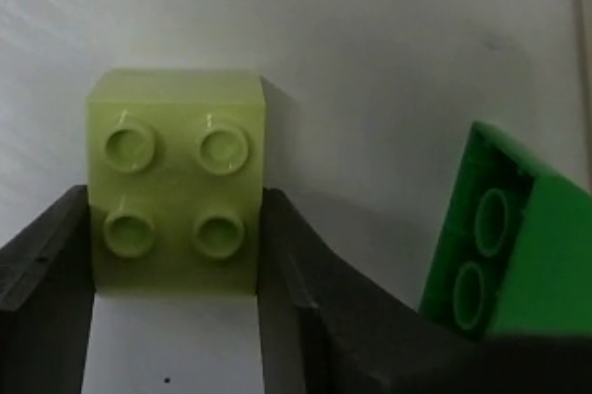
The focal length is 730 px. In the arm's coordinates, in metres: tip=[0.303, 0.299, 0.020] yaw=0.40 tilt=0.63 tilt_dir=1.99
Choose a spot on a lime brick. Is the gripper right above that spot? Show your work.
Lime brick: at (174, 135)
Where the gripper would land: (176, 204)
Error right in the image: about 0.001 m
Error up in the image: about 0.019 m
Image right, in the arm's axes = (cos(yaw), sin(yaw)) = (cos(0.40), sin(0.40)) = (0.921, 0.389)
Image up, in the arm's axes = (-sin(yaw), cos(yaw)) = (-0.389, 0.921)
Move = error right * image right + error up * image up = 0.001 * (0.921, 0.389) + 0.019 * (-0.389, 0.921) = (-0.006, 0.018) m
New position = tip + move = (0.303, 0.299) + (-0.006, 0.018) = (0.297, 0.317) m
Length of the move = sqrt((-0.006)^2 + 0.018^2) = 0.019 m
Lined up (within 0.02 m)? 0.019 < 0.02, so yes
